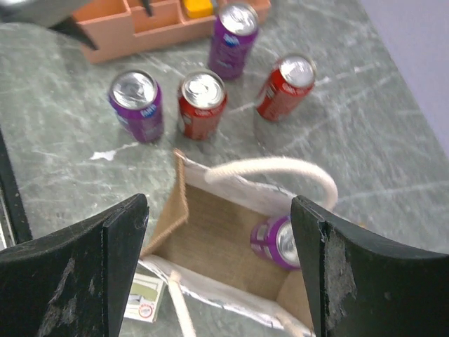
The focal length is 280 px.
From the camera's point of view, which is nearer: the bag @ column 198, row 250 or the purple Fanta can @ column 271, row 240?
The purple Fanta can

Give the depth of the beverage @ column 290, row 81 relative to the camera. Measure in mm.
372 millimetres

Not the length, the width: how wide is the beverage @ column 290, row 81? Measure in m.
0.059 metres

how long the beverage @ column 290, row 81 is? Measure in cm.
11.5 centimetres

